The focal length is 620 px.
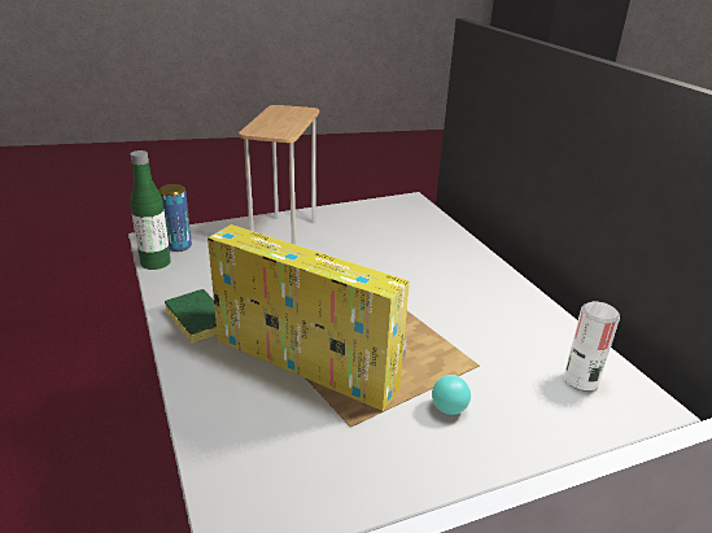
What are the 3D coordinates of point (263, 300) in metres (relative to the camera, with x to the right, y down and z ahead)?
(-0.138, 0.051, 0.917)

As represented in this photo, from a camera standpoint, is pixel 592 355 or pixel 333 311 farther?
pixel 592 355

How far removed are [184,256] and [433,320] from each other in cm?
53.5

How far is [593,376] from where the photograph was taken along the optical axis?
3.048ft

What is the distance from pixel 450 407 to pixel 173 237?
0.695 m

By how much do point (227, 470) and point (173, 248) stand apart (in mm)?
610

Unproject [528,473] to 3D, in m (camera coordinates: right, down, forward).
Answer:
(0.224, 0.270, 0.803)

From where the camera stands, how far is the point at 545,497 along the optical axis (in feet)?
1.723

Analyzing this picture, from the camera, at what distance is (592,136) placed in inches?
43.00

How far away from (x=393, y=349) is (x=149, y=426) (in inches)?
49.99

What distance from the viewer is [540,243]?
1272 mm

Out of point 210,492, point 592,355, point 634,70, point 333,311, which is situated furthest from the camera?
point 634,70

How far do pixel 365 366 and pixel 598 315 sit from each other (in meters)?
0.341

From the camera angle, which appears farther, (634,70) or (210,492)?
(634,70)

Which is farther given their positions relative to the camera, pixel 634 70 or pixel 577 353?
pixel 634 70

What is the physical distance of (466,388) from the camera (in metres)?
0.871

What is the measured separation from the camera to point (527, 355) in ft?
3.341

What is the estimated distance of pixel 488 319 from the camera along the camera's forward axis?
110.6 cm

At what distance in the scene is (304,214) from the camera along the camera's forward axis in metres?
1.458

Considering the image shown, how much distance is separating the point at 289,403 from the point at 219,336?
0.190 meters

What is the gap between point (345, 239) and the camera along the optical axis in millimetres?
1356

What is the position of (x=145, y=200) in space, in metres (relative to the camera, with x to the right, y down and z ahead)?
(-0.394, -0.124, 1.146)

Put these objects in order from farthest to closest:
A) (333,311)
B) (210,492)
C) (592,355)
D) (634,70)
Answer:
(634,70)
(592,355)
(333,311)
(210,492)
